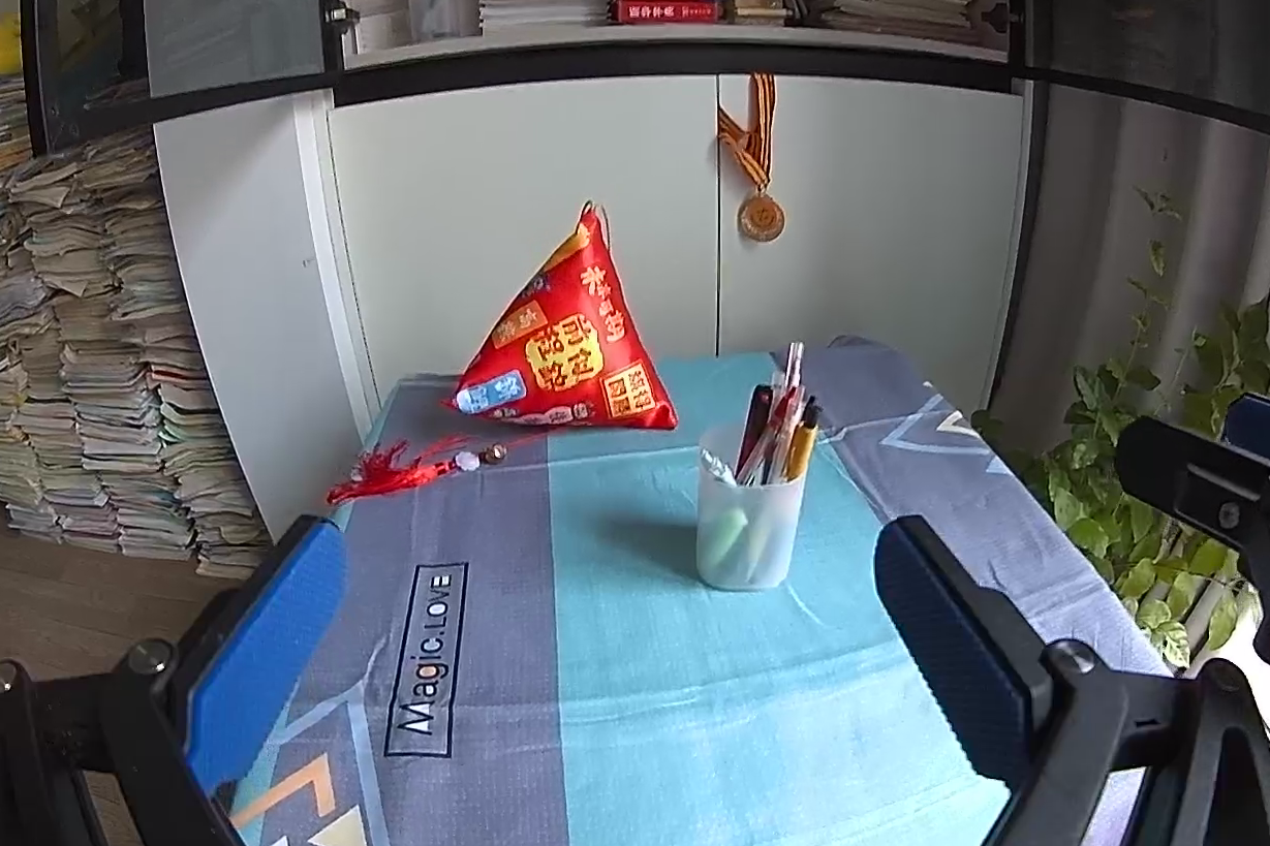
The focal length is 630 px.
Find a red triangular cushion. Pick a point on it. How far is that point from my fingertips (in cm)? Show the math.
Where the fingertips would meet: pixel (618, 505), depth ≈ 13.1 cm
Red triangular cushion: pixel (566, 357), depth ≈ 53.7 cm
Forward = object depth - fingertip depth = 53.7 - 13.1 = 40.6 cm
Right of the fingertips ≈ -4.5 cm
Down from the fingertips ≈ -2.0 cm
Distance = sqrt(forward^2 + right^2 + down^2) = sqrt(40.6^2 + (-4.5)^2 + (-2.0)^2) = 40.9 cm
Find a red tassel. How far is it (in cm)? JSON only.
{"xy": [377, 474], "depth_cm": 52.3}
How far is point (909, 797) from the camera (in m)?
0.242
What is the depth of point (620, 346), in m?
0.558
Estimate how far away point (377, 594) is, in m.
0.399
